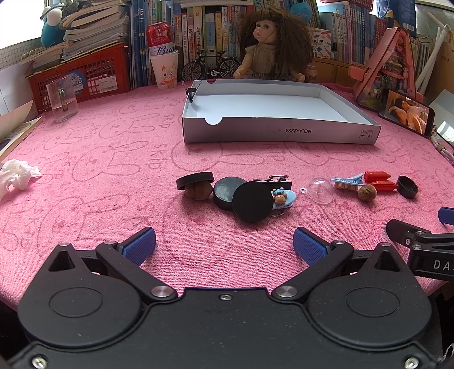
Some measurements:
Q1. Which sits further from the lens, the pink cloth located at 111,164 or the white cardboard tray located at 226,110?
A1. the white cardboard tray

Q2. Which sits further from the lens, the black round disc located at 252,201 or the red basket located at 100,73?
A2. the red basket

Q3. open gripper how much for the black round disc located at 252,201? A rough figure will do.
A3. About 0.03 meters across.

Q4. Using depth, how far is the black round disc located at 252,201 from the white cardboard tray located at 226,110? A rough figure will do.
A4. 0.23 meters

